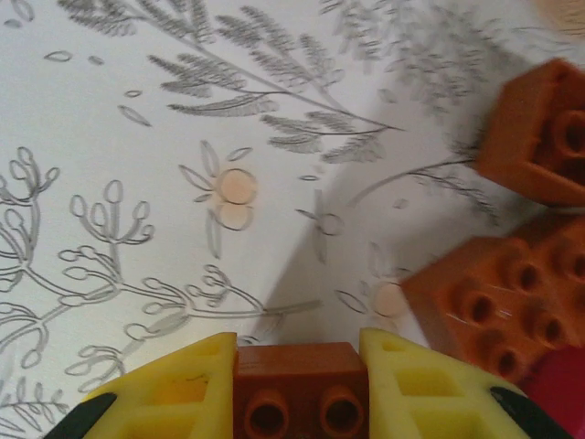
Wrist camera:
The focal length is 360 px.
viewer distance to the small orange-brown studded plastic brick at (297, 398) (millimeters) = 79
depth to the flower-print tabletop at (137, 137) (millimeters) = 96
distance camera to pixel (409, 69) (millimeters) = 112
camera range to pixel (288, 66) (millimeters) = 105
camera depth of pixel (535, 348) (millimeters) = 96
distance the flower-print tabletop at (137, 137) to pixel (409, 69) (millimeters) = 85
